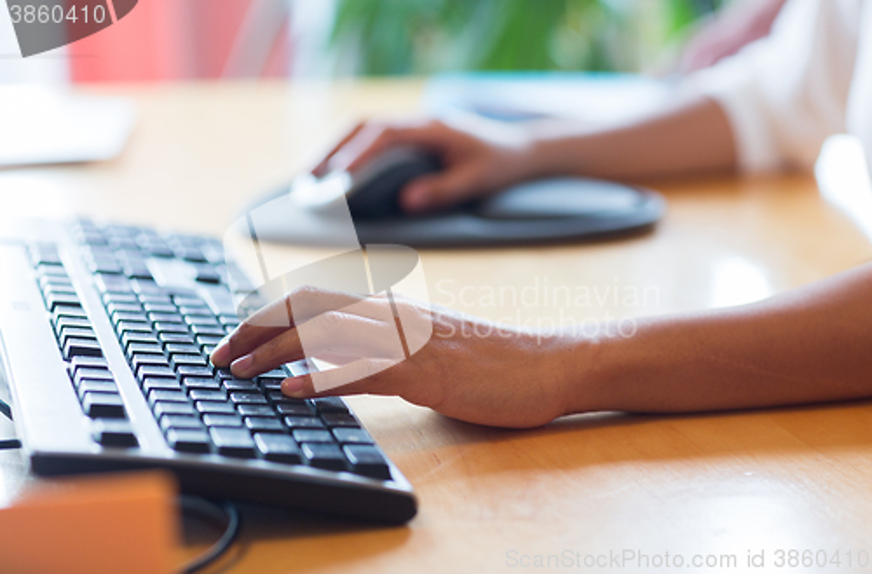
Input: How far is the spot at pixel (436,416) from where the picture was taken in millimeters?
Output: 632 millimeters
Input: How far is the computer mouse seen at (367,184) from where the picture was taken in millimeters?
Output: 867 millimeters
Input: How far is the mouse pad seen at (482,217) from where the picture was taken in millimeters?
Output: 876 millimeters
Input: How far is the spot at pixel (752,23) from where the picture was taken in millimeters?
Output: 1131 millimeters
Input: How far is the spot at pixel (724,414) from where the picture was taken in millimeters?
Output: 641 millimeters
